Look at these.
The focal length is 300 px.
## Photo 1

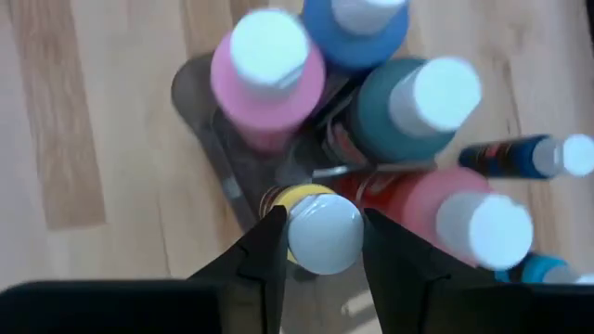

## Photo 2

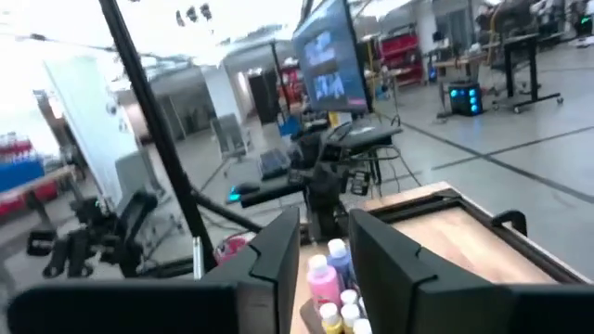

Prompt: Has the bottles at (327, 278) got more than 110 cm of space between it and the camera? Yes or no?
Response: No

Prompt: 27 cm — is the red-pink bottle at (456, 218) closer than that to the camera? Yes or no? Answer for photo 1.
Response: Yes

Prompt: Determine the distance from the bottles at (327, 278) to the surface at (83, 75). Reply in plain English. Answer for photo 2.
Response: The straight-line distance between the bottles at (327, 278) and the surface at (83, 75) is 436.7 cm.

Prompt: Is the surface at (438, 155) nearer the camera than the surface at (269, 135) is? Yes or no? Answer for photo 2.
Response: Yes

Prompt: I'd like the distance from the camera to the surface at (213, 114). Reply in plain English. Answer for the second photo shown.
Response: The distance from the camera to the surface at (213, 114) is 538.6 cm.

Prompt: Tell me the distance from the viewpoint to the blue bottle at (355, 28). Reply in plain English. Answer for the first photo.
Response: From where the picture was taken, the blue bottle at (355, 28) is about 12.3 cm away.

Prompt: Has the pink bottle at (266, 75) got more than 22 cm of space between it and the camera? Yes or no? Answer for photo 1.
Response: No

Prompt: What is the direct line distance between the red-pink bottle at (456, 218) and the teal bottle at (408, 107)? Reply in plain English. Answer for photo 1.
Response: Going straight from the red-pink bottle at (456, 218) to the teal bottle at (408, 107) covers 4.6 cm.

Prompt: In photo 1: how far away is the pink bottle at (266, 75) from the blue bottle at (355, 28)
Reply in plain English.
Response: Straight-line distance, the blue bottle at (355, 28) to the pink bottle at (266, 75): 4.6 cm.

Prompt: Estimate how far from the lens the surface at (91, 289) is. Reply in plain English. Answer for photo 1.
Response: The surface at (91, 289) sits 3.5 cm from the camera.

